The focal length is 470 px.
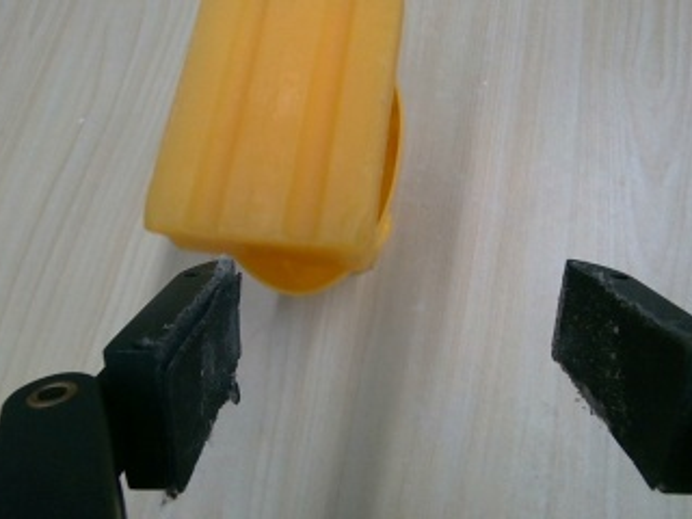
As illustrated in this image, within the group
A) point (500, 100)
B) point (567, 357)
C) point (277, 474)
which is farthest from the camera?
point (500, 100)

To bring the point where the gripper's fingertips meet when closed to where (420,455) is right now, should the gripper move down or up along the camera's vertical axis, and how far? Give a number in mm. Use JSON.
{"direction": "down", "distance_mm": 74}

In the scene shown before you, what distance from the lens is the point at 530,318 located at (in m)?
0.205

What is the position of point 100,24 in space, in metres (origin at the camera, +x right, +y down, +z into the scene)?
(-0.148, -0.141, 0.284)

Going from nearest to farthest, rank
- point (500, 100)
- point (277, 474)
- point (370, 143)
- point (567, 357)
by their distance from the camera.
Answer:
point (567, 357) < point (370, 143) < point (277, 474) < point (500, 100)

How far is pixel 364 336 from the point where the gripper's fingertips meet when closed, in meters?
0.102

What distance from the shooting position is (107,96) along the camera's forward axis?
0.880 feet

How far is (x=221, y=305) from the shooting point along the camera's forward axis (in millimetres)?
87

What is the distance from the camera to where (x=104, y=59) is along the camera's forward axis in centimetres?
27.6

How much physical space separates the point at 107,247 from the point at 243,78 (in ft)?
0.442

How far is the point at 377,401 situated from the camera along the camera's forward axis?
203 millimetres

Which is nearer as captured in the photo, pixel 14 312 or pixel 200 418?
pixel 200 418

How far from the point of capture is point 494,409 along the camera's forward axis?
197 mm

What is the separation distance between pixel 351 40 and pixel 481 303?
123 mm

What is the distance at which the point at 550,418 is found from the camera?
7.60 inches

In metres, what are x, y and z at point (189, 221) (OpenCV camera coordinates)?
(-0.047, -0.011, 0.142)

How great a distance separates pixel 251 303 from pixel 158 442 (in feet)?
0.508

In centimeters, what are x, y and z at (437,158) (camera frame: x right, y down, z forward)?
(4.6, -5.0, 23.2)

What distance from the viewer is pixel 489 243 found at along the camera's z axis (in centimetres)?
21.7

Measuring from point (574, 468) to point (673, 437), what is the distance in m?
0.140

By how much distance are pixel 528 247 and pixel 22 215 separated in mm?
260

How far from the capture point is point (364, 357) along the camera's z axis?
0.209m

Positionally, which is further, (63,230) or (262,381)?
(63,230)

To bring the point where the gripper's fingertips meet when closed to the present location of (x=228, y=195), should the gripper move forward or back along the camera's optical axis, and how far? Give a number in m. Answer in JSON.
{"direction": "forward", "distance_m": 0.029}

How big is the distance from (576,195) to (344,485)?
6.58 inches

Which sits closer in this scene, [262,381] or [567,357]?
[567,357]

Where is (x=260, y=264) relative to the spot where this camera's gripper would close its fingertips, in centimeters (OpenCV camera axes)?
(-4.1, -0.6, 4.3)
